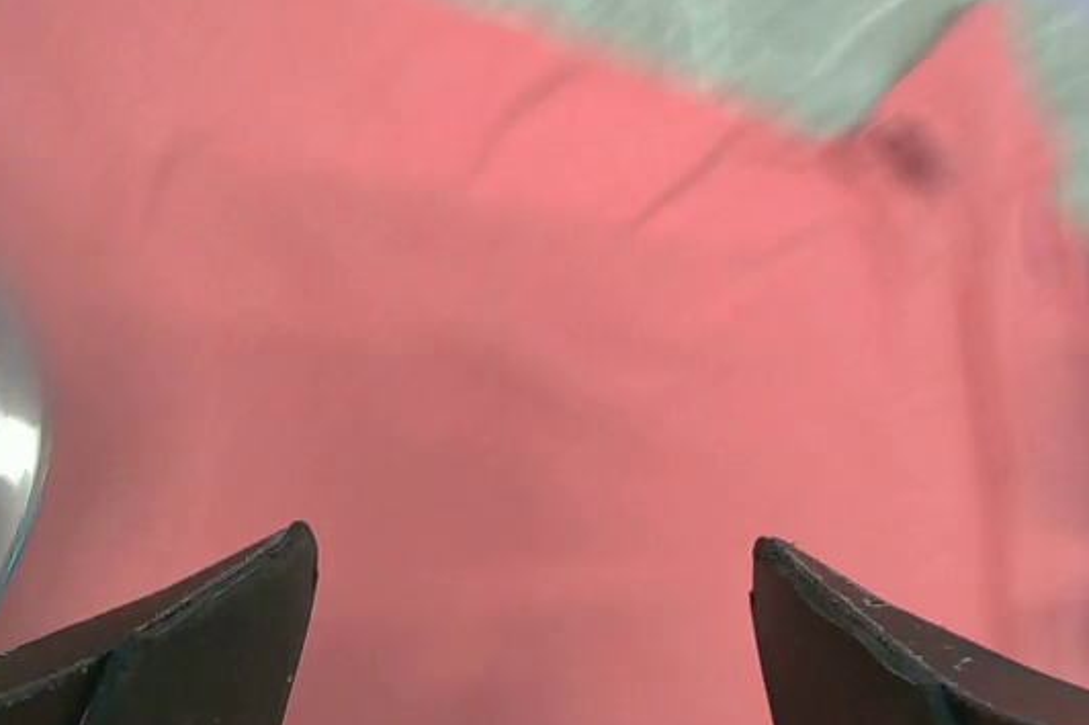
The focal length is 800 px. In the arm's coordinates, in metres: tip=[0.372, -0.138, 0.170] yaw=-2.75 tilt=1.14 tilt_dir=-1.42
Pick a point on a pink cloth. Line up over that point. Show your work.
Pink cloth: at (371, 263)
Where the gripper would land: (343, 584)
Gap right in the picture: about 0.001 m
Gap up in the picture: about 0.124 m
Picture right, in the arm's axes = (cos(yaw), sin(yaw)) = (cos(-2.75), sin(-2.75)) = (-0.924, -0.382)
Picture up, in the arm's axes = (-sin(yaw), cos(yaw)) = (0.382, -0.924)
Move = gap right * picture right + gap up * picture up = 0.001 * (-0.924, -0.382) + 0.124 * (0.382, -0.924) = (0.046, -0.115) m
Goal = tip + move = (0.372, -0.138) + (0.046, -0.115) = (0.418, -0.253) m
Length of the move = sqrt(0.046^2 + (-0.115)^2) = 0.124 m
Lined up to begin with (within 0.02 m)? 0.124 >= 0.02, so no
